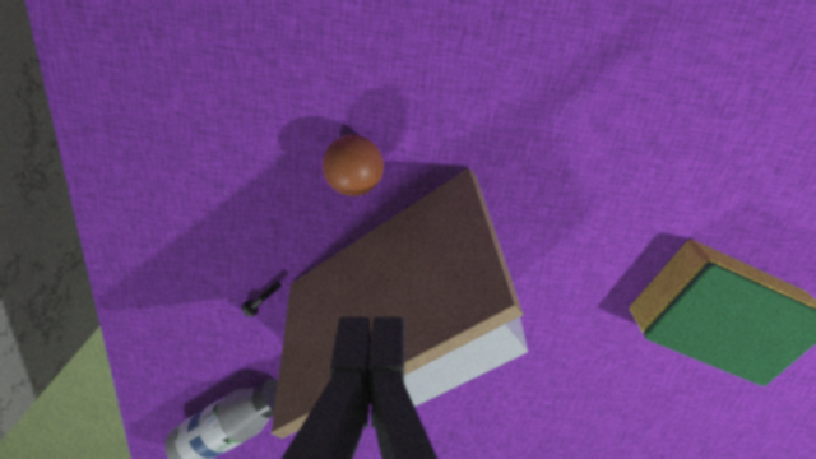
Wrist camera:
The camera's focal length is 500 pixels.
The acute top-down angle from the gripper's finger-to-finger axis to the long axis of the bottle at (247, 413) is 38°.
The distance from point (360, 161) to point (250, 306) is 7 inches.
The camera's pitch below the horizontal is 60°.
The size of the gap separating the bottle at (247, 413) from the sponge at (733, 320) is 12 inches.
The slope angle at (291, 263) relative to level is 0°.
